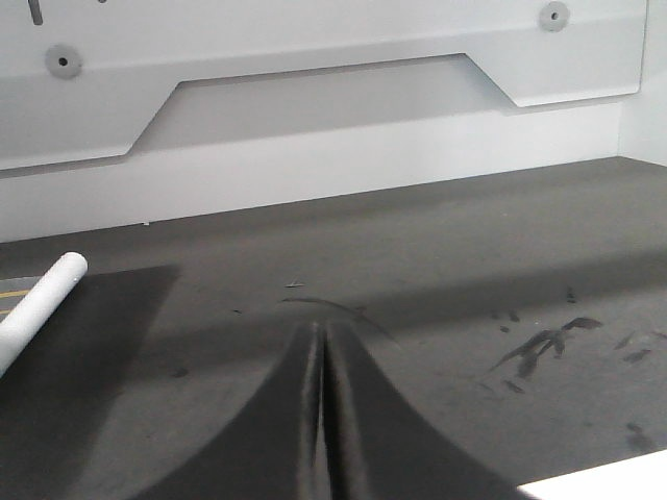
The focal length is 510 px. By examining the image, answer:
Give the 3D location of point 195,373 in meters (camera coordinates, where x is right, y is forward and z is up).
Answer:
(-0.112, 0.462, -0.131)

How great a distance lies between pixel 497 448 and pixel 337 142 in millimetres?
694

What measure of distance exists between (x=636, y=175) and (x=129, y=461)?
3.103ft

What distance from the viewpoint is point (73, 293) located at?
0.664 meters

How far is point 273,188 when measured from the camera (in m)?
0.971

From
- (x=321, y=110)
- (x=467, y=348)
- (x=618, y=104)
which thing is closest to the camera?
(x=467, y=348)

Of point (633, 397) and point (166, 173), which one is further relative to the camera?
point (166, 173)

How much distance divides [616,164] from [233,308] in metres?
0.843

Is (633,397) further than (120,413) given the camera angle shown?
No

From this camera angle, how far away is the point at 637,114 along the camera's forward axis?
1.031m

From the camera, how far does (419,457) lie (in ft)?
0.217

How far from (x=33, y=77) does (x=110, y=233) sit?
27.6cm

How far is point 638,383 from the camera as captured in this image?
1.295ft

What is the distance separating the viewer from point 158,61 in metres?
0.840

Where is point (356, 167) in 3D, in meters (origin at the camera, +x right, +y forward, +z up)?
(0.070, 0.987, 0.116)

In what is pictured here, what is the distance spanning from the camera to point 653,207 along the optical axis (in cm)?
76.5

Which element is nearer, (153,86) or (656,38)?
(153,86)

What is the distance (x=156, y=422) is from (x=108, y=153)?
59.5 centimetres

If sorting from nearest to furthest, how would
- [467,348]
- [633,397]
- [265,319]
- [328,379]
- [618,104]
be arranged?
1. [328,379]
2. [633,397]
3. [467,348]
4. [265,319]
5. [618,104]

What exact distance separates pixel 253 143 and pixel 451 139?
1.257 ft

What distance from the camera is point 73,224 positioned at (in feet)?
3.042

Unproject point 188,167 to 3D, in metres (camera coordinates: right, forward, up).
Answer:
(-0.238, 0.927, 0.108)

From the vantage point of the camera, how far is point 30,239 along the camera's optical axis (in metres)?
0.919
